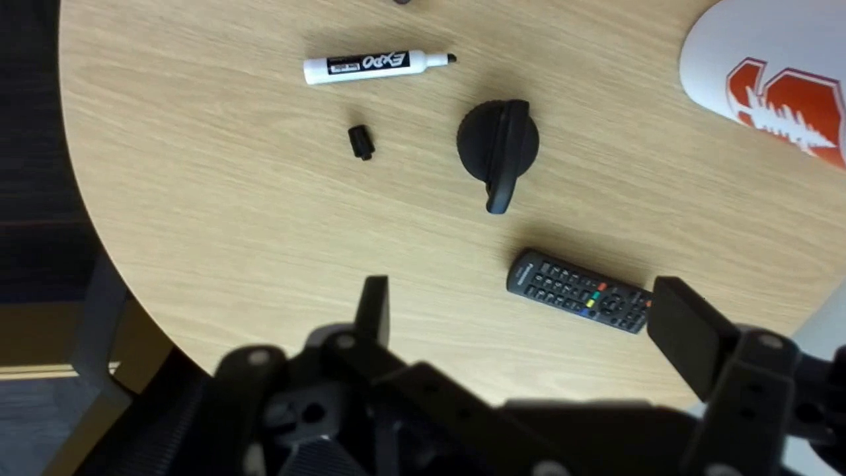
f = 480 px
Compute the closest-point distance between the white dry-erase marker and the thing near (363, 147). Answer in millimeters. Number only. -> 39
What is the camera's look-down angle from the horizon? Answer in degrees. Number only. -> 62
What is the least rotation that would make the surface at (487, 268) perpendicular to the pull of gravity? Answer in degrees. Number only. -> 0
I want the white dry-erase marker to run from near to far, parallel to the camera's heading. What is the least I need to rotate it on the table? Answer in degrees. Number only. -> 90
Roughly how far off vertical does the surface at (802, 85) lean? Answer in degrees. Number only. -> 0
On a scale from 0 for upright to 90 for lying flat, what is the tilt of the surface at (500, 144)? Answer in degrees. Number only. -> 11
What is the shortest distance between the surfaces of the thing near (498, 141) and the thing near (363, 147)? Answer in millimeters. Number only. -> 70
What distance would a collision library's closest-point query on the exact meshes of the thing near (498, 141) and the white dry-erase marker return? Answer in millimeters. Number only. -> 39
